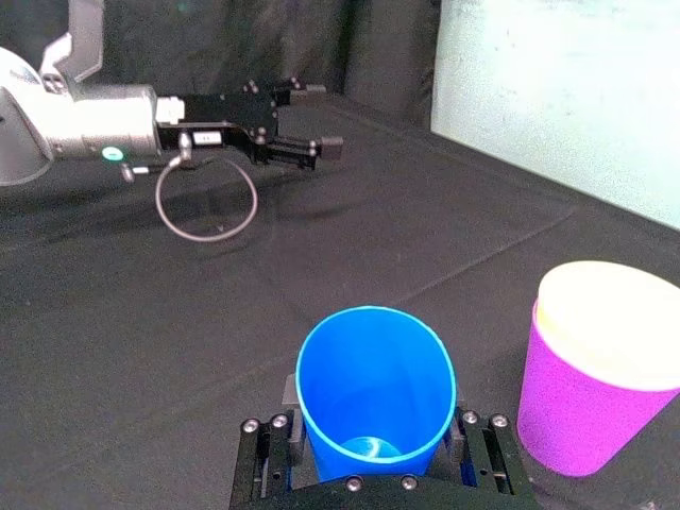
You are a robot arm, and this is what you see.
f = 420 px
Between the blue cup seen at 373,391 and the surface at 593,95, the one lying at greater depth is the surface at 593,95.
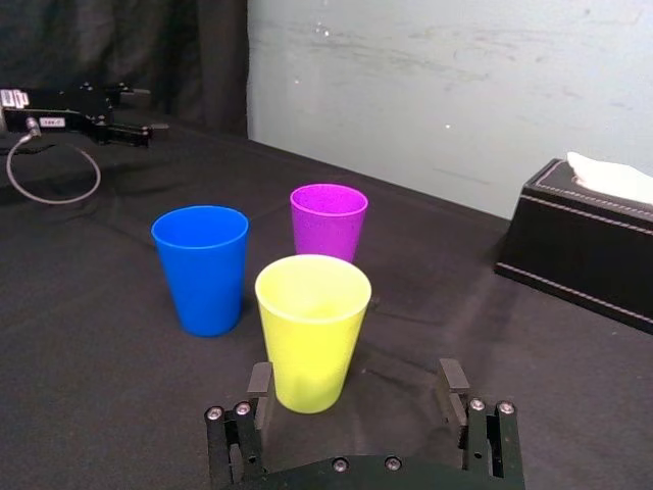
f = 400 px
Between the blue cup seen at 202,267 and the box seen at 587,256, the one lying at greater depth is the box.
